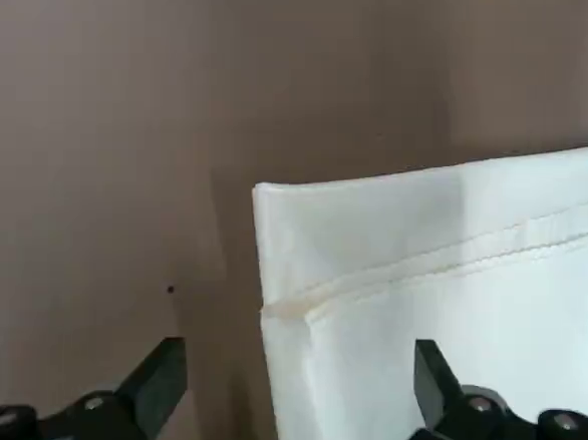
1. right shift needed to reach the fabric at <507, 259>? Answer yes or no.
yes
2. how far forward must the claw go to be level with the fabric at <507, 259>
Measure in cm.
9.1 cm
